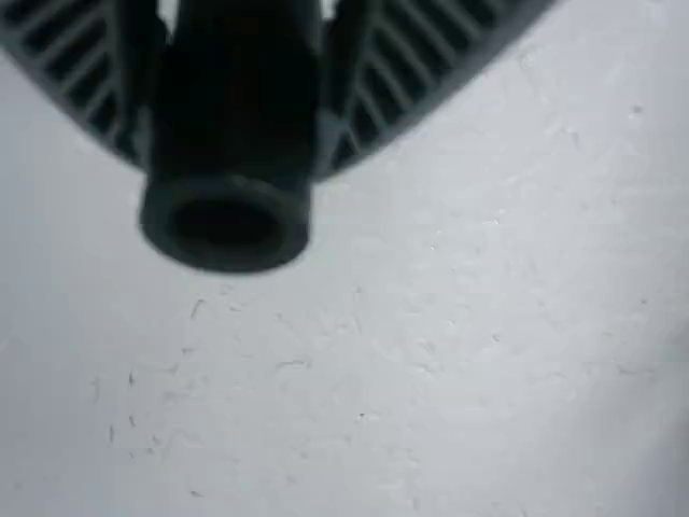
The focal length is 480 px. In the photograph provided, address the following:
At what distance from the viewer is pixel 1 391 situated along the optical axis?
0.338 meters

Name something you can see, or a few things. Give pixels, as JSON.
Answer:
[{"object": "dark sleeve", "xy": [225, 225]}]
